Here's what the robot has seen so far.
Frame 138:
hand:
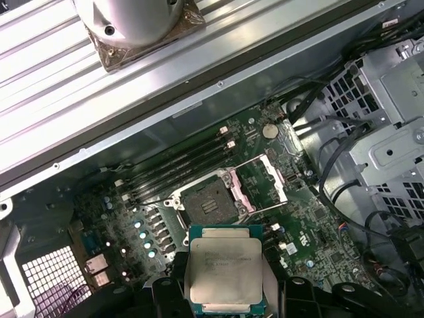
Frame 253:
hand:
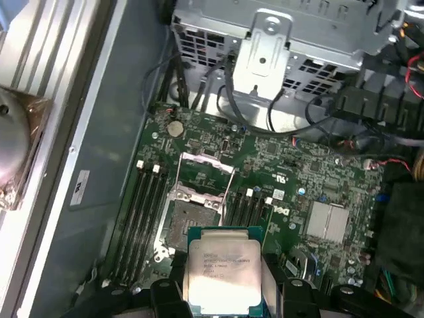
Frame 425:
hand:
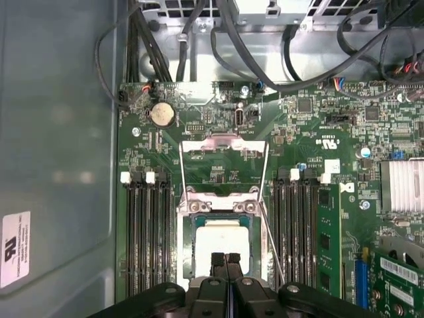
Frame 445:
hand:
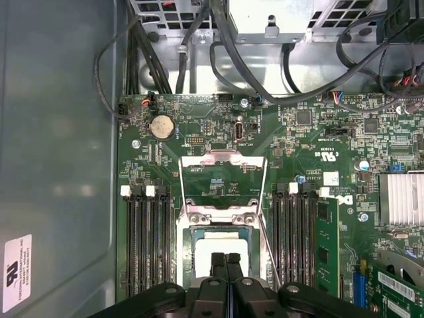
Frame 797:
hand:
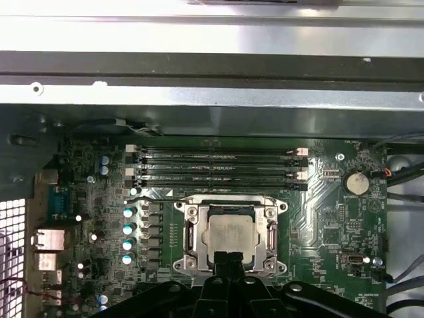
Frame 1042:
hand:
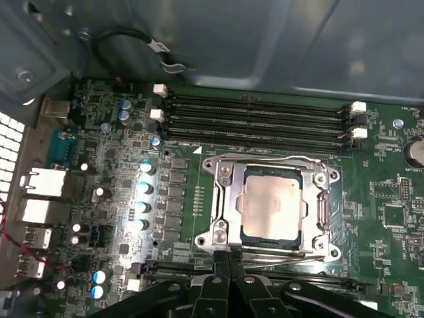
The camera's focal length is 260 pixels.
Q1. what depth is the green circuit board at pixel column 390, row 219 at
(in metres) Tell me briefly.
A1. About 0.19 m from the camera.

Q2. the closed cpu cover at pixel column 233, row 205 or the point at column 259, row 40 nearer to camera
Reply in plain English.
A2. The point at column 259, row 40, by the look of it.

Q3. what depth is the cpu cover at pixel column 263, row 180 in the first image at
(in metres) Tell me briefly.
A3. Roughly 0.34 m.

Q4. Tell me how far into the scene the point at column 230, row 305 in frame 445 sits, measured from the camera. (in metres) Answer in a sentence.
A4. The camera is 0.11 m from the point at column 230, row 305 in frame 445.

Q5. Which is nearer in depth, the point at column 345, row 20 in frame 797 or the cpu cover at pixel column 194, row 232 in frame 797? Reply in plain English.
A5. The cpu cover at pixel column 194, row 232 in frame 797, by the look of it.

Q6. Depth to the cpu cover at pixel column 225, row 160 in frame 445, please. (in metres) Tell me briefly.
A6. Roughly 0.23 m from the viewpoint.

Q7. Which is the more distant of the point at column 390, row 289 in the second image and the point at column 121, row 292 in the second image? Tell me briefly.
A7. the point at column 390, row 289 in the second image

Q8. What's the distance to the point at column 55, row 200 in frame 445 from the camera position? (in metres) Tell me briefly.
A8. 0.15 m, roughly.

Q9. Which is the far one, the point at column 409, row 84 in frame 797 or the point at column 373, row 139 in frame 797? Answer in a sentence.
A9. The point at column 373, row 139 in frame 797 lies farther out.

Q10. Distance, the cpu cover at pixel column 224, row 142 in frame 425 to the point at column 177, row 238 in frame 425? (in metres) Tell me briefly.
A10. Straight line: 0.09 m.

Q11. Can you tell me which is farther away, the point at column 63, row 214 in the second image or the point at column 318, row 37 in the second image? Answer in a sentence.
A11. The point at column 318, row 37 in the second image lies farther out.

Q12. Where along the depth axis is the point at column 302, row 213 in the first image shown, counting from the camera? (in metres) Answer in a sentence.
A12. The camera is 0.34 m from the point at column 302, row 213 in the first image shown.

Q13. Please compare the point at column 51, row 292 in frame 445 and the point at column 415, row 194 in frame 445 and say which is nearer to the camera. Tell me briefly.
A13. The point at column 51, row 292 in frame 445.

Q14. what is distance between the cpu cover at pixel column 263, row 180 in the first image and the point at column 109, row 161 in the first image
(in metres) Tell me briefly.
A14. Straight line: 0.19 m.

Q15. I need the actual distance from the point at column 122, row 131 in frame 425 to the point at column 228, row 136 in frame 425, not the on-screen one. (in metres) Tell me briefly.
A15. Around 0.09 m.

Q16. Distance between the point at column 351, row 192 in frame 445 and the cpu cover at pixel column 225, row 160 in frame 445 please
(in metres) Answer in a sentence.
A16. I get 0.11 m.

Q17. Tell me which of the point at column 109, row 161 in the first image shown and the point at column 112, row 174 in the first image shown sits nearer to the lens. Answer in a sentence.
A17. The point at column 109, row 161 in the first image shown is nearer.

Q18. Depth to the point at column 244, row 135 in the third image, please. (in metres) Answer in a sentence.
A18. Its depth is about 0.22 m.

